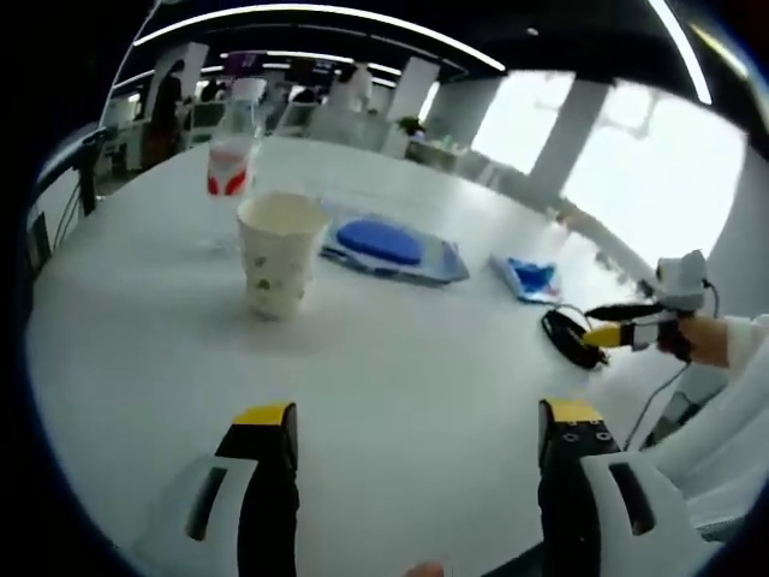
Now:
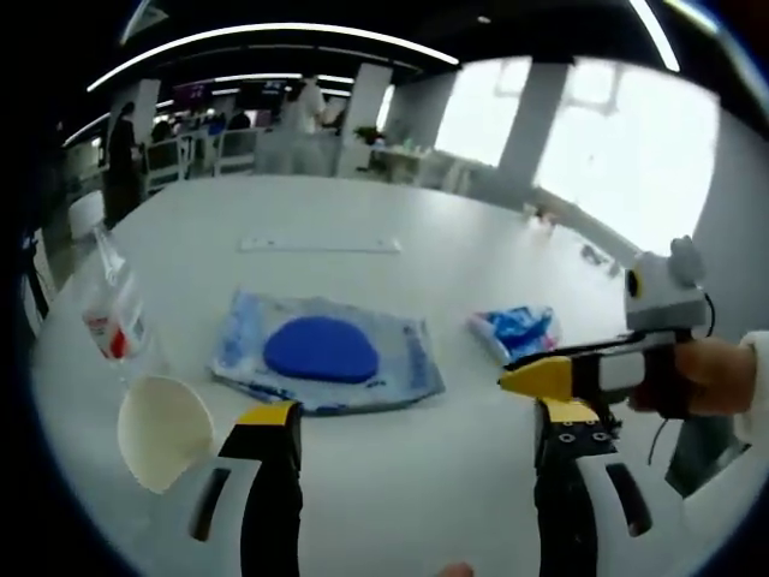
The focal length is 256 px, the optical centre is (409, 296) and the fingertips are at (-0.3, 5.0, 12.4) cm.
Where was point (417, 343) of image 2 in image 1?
[451, 250]
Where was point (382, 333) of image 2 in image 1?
[425, 240]
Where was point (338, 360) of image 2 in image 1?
[391, 246]
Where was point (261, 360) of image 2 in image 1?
[335, 238]
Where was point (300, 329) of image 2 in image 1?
[365, 226]
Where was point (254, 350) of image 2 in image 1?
[328, 230]
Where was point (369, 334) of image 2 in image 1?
[415, 239]
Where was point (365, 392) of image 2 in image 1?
[410, 268]
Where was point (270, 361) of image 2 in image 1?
[342, 239]
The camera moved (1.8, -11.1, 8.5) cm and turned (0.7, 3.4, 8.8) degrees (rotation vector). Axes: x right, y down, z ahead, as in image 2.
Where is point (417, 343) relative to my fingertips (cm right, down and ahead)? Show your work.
In image 1: (451, 250)
Lens distortion: small
Corrected for the turn = (451, 250) rotated by (-0.7, -3.4, -8.8) degrees = (428, 249)
Shift in y = 249 - 343 = -94 px
Pixels from centre = 249 - 296 = -47 px
Depth = (focal length * move down - pixels from centre * move ahead) / shift = (256 * (-11.1) - (-47) * 8.5) / (-94) = (-2841.6 - (-399.5)) / (-94) = -2442.1 / (-94) = 26.0 cm
Right of the camera = (x - centre x) * depth / focal length = (417 - 409) * 26.0 / 256 = 0.8 cm
Down from the camera = (y - centre y) * depth / focal length = (343 - 296) * 26.0 / 256 = 4.8 cm
Offset = (right, down, depth) - fingertips = (0.8, 4.8, 26.0) - (-0.3, 5.0, 12.4) = (1.1, -0.2, 13.6) cm
If I closed now, would that point be between the fingertips? no
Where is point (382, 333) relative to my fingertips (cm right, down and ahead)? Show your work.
In image 1: (425, 240)
Lens distortion: small
Corrected for the turn = (425, 240) rotated by (-0.7, -3.4, -8.8) degrees = (401, 243)
Shift in y = 243 - 333 = -90 px
Pixels from centre = 243 - 296 = -53 px
Depth = (focal length * move down - pixels from centre * move ahead) / shift = (256 * (-11.1) - (-53) * 8.5) / (-90) = (-2841.6 - (-450.5)) / (-90) = -2391.1 / (-90) = 26.6 cm
Right of the camera = (x - centre x) * depth / focal length = (382 - 409) * 26.6 / 256 = -2.8 cm
Down from the camera = (y - centre y) * depth / focal length = (333 - 296) * 26.6 / 256 = 3.8 cm
Offset = (right, down, depth) - fingertips = (-2.8, 3.8, 26.6) - (-0.3, 5.0, 12.4) = (-2.5, -1.2, 14.2) cm
If I closed now, would that point be between the fingertips? no
